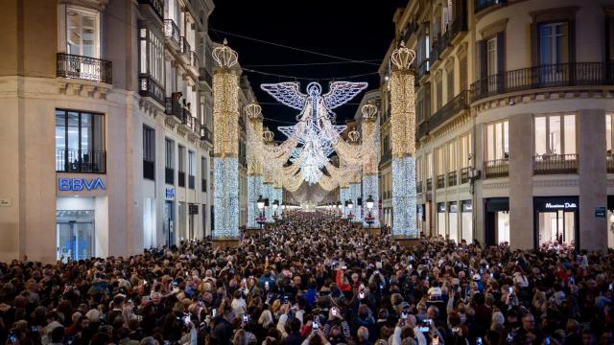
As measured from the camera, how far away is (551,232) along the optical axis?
100 feet

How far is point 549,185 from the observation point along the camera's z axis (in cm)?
2936

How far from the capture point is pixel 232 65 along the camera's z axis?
99.0 ft

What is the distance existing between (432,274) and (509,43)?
1616 cm

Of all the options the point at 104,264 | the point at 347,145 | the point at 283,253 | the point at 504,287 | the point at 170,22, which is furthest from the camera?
the point at 347,145

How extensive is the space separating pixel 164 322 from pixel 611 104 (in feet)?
76.9

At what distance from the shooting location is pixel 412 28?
5400 centimetres

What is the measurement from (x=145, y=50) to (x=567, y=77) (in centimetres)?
1890

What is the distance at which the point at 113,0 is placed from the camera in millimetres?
28359

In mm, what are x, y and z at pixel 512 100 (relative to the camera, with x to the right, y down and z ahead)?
(9273, -3264, 29969)

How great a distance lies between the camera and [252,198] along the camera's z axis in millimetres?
51594

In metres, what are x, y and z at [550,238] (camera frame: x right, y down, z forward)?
(11.20, 3.03, 30.62)

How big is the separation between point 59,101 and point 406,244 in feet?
53.8

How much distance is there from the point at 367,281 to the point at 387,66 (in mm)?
58830

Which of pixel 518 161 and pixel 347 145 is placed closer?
pixel 518 161

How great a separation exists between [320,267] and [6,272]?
9659mm

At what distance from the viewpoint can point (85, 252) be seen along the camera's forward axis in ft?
92.7

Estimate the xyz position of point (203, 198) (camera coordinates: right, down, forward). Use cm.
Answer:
(-799, 204, 5150)

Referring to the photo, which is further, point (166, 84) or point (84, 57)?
point (166, 84)

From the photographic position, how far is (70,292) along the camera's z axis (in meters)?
15.0

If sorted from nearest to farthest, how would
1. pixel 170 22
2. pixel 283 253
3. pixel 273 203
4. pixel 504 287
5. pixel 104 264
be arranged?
1. pixel 504 287
2. pixel 104 264
3. pixel 283 253
4. pixel 170 22
5. pixel 273 203

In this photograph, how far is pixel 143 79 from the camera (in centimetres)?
3038

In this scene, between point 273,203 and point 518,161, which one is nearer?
point 518,161
